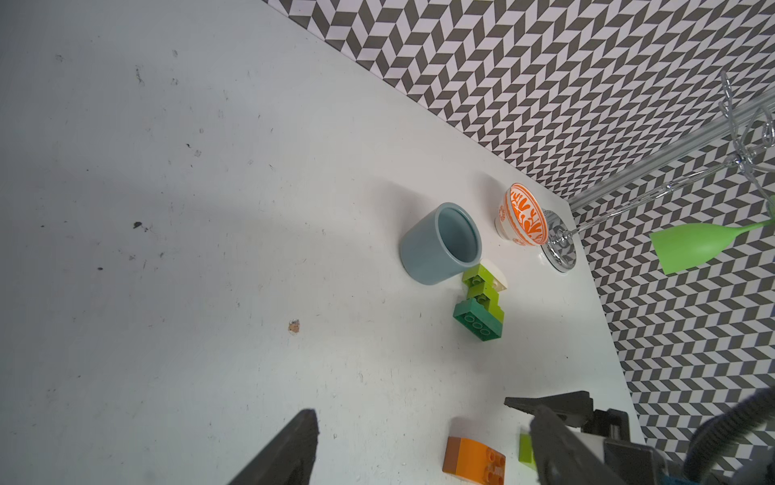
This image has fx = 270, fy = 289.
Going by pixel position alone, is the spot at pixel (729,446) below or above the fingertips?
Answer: below
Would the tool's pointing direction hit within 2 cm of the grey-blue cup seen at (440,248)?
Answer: no
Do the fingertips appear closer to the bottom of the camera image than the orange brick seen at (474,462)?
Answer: no
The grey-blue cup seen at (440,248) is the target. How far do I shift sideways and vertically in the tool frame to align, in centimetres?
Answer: 3.2 cm to the right, 3.3 cm down
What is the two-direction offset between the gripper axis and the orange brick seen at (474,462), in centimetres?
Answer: 6.4 cm to the right, 20.7 cm down
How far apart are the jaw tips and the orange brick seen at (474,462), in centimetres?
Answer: approximately 23.7 cm
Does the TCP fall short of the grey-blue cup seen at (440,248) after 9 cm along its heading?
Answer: yes
